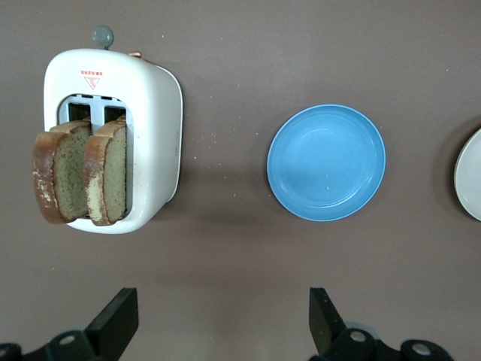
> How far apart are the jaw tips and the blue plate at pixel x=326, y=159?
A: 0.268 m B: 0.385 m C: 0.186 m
B
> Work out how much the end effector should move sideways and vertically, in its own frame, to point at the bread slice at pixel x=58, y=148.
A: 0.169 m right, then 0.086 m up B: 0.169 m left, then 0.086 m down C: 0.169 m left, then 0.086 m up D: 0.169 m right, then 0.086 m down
C
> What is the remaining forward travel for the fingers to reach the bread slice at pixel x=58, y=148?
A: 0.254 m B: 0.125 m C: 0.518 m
B
